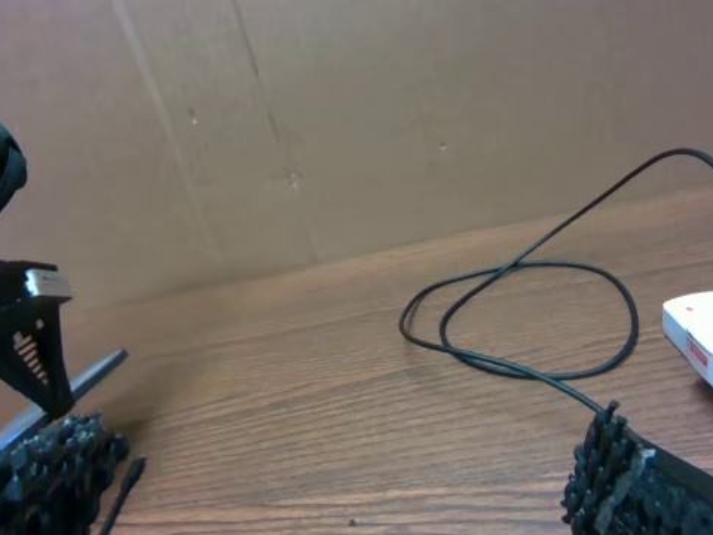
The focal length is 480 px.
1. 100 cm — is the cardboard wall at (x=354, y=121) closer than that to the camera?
Yep.
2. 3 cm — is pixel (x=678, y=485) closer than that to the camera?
Nope.
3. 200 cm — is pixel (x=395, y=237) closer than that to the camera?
Yep.
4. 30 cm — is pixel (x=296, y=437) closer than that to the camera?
Nope.
